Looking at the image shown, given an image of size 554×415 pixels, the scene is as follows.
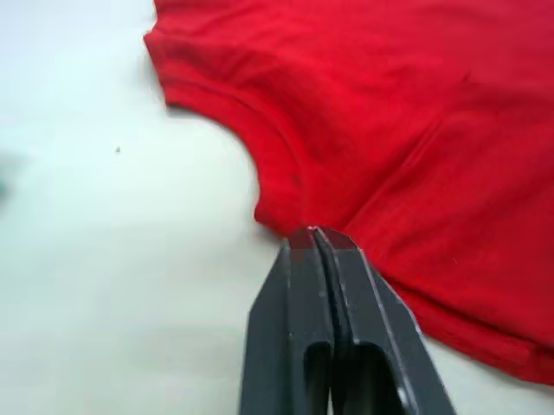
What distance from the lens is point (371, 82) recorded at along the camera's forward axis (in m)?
0.169

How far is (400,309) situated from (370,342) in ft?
0.034

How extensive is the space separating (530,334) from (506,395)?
0.019m

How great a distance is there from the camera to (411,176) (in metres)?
0.129

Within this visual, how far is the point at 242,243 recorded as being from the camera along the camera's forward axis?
5.17 inches

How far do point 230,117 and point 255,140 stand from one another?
0.027 metres

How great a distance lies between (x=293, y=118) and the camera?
0.538ft

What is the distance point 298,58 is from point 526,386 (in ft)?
0.566

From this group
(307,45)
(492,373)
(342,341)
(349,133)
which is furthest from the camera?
(307,45)

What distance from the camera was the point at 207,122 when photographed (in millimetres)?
190

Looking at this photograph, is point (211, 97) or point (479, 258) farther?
point (211, 97)

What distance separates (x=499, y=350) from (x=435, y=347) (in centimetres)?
1.7

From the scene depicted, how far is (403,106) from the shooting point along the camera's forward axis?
6.03 inches

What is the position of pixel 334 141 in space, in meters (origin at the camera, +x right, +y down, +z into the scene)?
(0.024, -0.028, 0.144)

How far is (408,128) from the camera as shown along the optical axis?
0.142 metres

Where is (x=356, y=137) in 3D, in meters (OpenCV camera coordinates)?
(0.033, -0.028, 0.141)

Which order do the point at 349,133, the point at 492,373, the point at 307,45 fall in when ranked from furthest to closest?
the point at 307,45 > the point at 349,133 > the point at 492,373

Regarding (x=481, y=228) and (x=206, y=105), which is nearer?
(x=481, y=228)

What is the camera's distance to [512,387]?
0.095m

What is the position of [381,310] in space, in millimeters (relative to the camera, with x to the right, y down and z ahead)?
(19, 19, 62)

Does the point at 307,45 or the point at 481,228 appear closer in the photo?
the point at 481,228

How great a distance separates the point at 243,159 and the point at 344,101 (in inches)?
2.15

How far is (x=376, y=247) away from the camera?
11.3 centimetres
